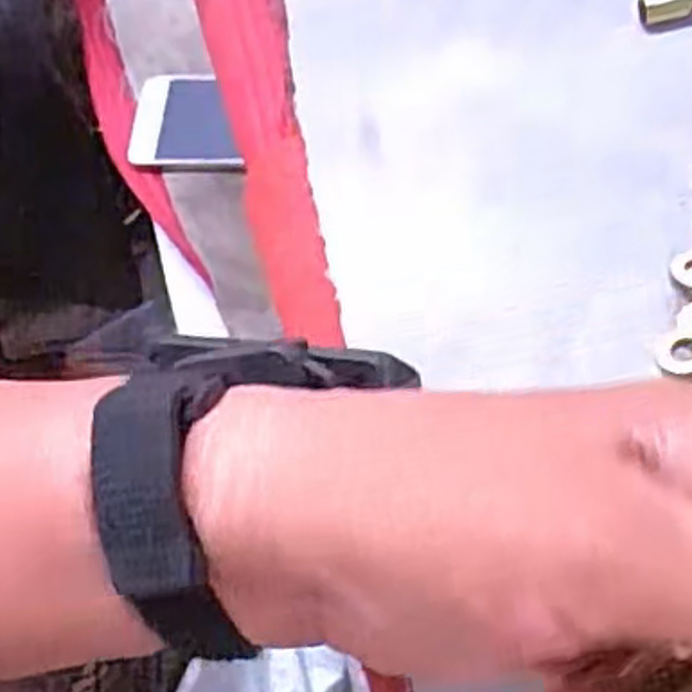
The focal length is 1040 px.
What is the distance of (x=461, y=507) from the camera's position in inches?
7.13

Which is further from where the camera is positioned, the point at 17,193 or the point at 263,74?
the point at 17,193

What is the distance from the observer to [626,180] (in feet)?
1.060

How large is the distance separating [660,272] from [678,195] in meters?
0.030

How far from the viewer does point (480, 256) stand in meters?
0.310

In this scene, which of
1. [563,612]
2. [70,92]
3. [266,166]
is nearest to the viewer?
[563,612]

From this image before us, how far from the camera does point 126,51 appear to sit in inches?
27.12

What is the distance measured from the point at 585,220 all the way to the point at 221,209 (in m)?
0.347

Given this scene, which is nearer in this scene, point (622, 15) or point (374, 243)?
point (374, 243)

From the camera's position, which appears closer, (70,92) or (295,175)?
(295,175)

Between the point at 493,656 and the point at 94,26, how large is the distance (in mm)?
599

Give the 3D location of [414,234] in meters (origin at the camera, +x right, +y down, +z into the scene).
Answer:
(0.021, -0.034, 0.319)

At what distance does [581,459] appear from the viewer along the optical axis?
0.182 m

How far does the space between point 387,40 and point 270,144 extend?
0.054 meters

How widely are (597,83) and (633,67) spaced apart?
15 millimetres

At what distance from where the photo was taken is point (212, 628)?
0.746ft

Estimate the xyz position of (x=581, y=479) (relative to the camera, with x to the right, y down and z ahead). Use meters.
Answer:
(0.041, 0.023, 0.180)

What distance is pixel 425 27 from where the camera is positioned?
0.364 m

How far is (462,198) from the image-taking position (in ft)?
1.062

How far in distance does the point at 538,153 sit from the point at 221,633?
18.2 cm

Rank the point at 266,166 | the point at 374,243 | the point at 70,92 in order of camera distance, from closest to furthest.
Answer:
1. the point at 374,243
2. the point at 266,166
3. the point at 70,92

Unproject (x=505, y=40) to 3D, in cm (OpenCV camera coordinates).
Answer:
(5.5, -10.5, 36.0)

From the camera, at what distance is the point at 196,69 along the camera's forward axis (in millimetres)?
658
